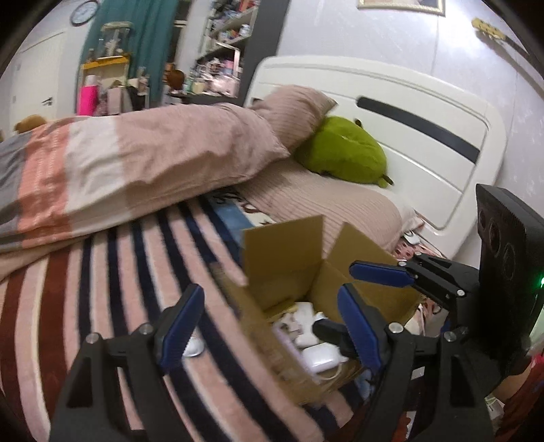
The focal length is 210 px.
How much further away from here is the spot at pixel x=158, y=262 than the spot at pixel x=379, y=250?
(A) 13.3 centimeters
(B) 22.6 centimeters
(A) 13.3 centimeters
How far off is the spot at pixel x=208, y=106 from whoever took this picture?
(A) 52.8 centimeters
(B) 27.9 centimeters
(A) 52.8 centimeters
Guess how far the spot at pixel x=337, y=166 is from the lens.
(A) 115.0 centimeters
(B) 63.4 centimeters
(B) 63.4 centimeters
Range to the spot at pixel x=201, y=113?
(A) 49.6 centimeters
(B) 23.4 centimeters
(A) 49.6 centimeters
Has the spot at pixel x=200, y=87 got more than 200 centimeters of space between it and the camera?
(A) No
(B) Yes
(A) No
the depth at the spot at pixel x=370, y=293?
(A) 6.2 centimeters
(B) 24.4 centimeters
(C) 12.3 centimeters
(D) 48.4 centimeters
(B) 24.4 centimeters
